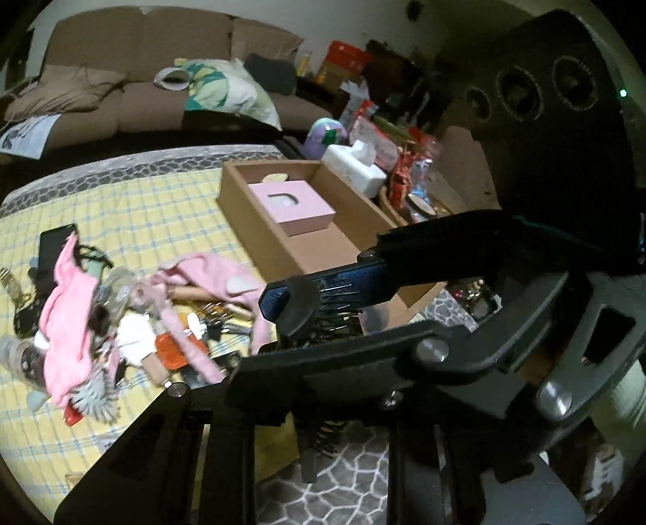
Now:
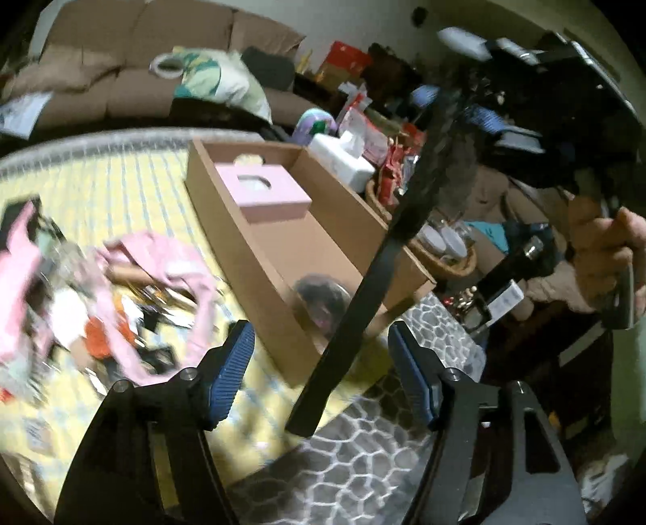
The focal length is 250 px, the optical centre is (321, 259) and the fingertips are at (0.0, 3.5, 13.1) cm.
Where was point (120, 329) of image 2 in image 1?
[193, 342]
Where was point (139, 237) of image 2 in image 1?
[191, 259]
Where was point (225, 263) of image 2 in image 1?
[268, 274]
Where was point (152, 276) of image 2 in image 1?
[212, 294]
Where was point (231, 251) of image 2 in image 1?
[274, 264]
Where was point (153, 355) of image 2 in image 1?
[227, 361]
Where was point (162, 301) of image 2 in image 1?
[221, 314]
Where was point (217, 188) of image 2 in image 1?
[256, 208]
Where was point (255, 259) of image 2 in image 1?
[301, 271]
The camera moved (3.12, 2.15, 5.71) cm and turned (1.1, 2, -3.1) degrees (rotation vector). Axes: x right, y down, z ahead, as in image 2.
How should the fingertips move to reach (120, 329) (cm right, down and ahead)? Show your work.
Same point in image 1: (193, 342)
Lens distortion: too large to triangulate
Depth ~ 16.8 cm
Right of the camera ~ -18.4 cm
Down from the camera ~ 6.4 cm
From the fingertips = (right, down, depth) - fingertips = (-18.4, 6.4, 16.8) - (0.0, 3.5, 13.1) = (-18.4, 2.9, 3.7) cm
Is that point where the fingertips would close? no
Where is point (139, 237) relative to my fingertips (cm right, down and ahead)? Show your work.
Same point in image 1: (191, 259)
Lens distortion: too large to triangulate
Depth ~ 23.0 cm
Right of the camera ~ -20.9 cm
Down from the camera ~ -2.6 cm
From the fingertips = (right, down, depth) - fingertips = (-20.9, -2.6, 23.0) - (0.0, 3.5, 13.1) = (-20.9, -6.1, 9.9) cm
Is that point where the fingertips would close? no
